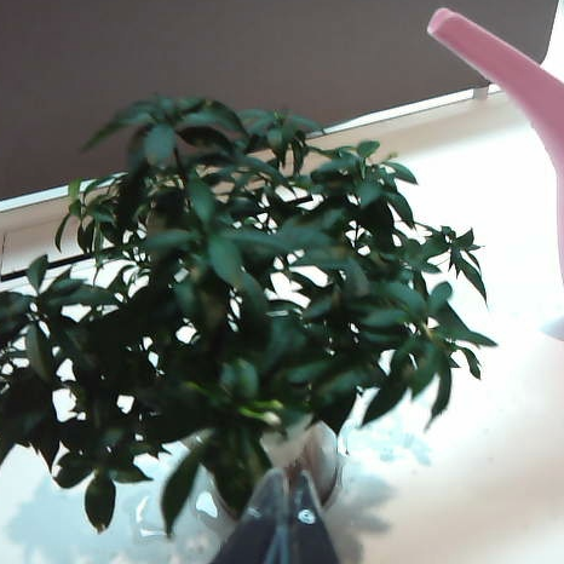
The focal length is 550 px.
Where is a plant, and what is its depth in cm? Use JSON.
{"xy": [260, 297], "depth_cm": 18.2}
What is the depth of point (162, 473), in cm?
45.7
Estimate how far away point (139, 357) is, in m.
0.213
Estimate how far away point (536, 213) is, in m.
0.662
